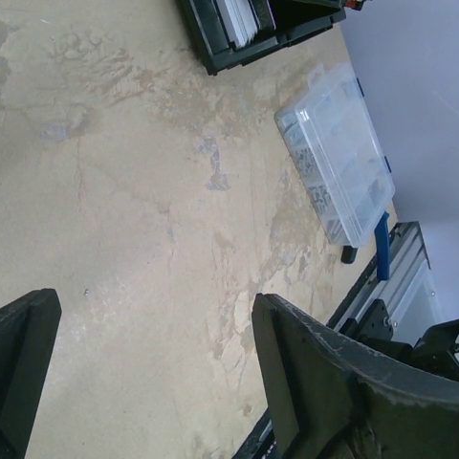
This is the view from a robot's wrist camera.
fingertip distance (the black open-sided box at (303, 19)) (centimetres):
36
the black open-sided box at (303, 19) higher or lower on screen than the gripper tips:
higher
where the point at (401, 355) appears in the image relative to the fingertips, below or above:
below
